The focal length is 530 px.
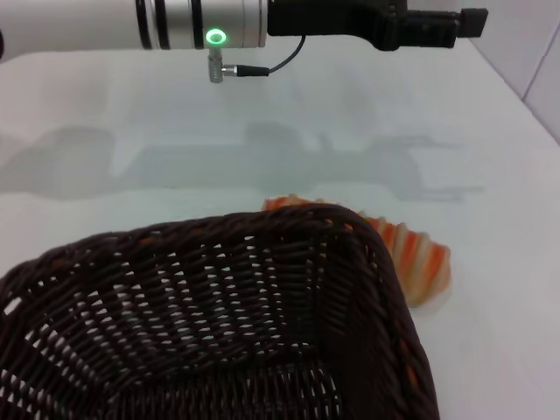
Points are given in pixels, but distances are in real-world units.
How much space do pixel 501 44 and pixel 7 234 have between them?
567mm

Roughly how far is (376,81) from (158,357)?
42.1cm

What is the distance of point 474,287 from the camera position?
1.274ft

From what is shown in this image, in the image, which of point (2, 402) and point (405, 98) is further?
point (405, 98)

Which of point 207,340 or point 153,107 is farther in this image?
point 153,107

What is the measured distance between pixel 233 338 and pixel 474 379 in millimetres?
152

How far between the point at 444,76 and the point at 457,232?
267mm

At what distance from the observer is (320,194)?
458mm

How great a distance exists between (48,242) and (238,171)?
0.549 feet

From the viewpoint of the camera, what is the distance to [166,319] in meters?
0.292

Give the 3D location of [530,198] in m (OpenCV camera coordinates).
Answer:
(0.217, -0.012, 0.475)

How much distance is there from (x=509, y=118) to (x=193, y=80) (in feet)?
1.140

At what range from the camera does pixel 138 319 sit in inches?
11.30

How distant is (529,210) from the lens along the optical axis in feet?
1.516

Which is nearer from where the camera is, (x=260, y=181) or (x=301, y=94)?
(x=260, y=181)

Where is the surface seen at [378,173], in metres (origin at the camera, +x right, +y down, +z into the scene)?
(0.085, -0.034, 0.485)

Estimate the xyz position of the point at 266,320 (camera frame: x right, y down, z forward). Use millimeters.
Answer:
(-12, 65, 312)

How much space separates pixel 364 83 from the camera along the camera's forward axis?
607mm

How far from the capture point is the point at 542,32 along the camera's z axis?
56.6cm

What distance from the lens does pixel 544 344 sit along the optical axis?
1.164 feet

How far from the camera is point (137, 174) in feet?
1.543

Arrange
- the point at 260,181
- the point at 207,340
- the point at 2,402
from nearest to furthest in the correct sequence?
the point at 2,402, the point at 207,340, the point at 260,181

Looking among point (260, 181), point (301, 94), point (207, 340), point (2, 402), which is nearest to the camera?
point (2, 402)
